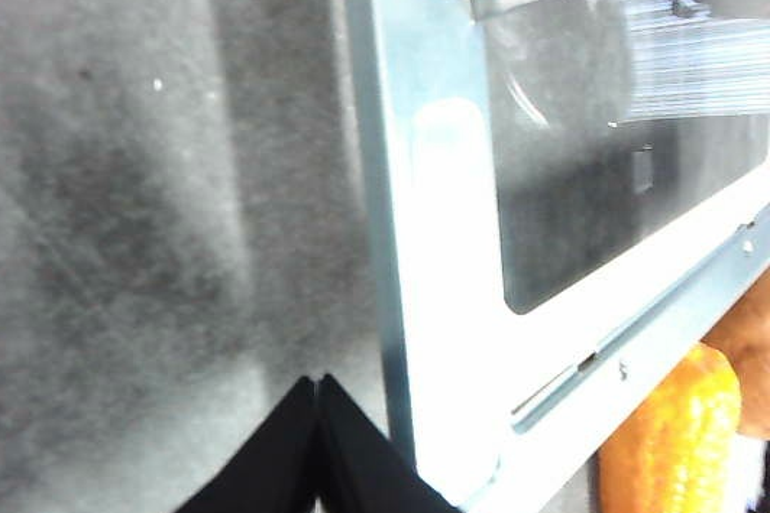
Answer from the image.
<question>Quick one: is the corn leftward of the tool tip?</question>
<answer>no</answer>
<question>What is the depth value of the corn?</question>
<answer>approx. 23.9 centimetres</answer>
